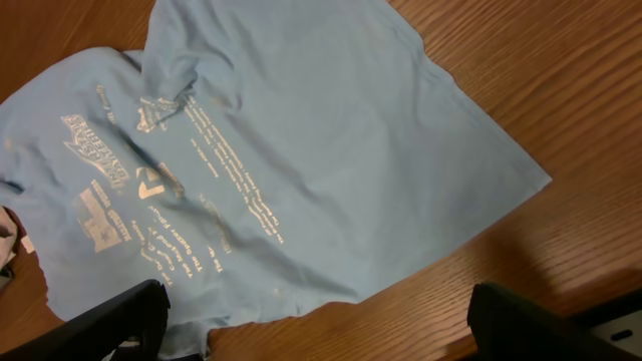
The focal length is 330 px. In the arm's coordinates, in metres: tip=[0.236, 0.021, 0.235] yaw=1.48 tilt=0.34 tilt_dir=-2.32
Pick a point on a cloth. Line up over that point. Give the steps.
Cloth: pixel (259, 163)
Where the gripper would land: (386, 163)
Gap right in the image ≈ -0.141 m
Gap up in the image ≈ -0.009 m
Image right, in the arm's axes = (cos(yaw), sin(yaw)) = (cos(1.48), sin(1.48)) = (0.091, 0.996)
Image up, in the arm's axes = (-sin(yaw), cos(yaw)) = (-0.996, 0.091)
Move = gap right * image right + gap up * image up = -0.141 * (0.091, 0.996) + (-0.009) * (-0.996, 0.091) = (-0.004, -0.141) m
New position = tip + move = (0.236, 0.021) + (-0.004, -0.141) = (0.232, -0.120) m
Length of the move = sqrt((-0.004)^2 + (-0.141)^2) = 0.141 m
Lined up to begin with (within 0.02 m)? 0.141 >= 0.02, so no
